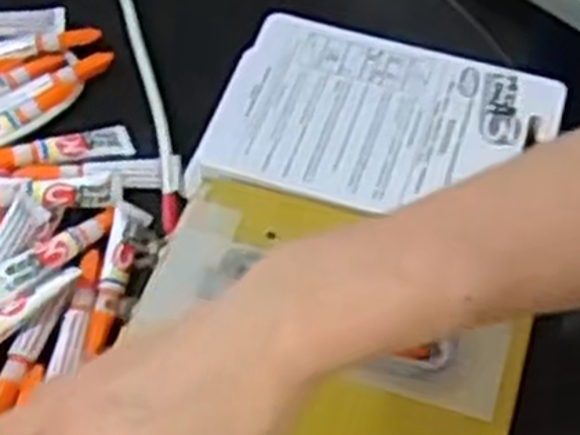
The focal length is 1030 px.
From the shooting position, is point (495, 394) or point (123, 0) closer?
point (495, 394)

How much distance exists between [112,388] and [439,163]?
22.5cm

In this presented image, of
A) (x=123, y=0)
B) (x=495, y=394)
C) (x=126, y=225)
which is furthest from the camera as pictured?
(x=123, y=0)

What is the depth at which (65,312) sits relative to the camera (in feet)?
1.616

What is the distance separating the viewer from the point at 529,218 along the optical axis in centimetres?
34.2

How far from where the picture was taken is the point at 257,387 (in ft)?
1.102

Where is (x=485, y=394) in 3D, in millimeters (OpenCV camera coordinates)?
(81, 73, 434)

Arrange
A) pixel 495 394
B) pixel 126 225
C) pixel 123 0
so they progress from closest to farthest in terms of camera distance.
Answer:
pixel 495 394 < pixel 126 225 < pixel 123 0

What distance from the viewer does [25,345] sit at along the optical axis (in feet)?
1.583

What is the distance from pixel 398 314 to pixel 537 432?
0.526 feet

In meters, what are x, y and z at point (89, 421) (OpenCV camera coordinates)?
(-0.066, 0.067, 0.345)

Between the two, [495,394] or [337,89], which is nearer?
[495,394]

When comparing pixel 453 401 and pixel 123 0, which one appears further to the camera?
pixel 123 0

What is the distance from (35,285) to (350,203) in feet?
0.501

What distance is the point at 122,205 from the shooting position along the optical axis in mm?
531

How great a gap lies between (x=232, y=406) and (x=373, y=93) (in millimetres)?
246

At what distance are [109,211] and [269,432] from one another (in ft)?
0.719

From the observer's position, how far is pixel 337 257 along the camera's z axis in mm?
354

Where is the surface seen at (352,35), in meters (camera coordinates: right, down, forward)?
(0.034, -0.099, 0.557)

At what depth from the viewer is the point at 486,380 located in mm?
434

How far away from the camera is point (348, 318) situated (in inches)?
13.23

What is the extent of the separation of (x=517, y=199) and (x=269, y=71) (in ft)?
0.755

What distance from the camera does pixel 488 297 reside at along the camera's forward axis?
0.343 m
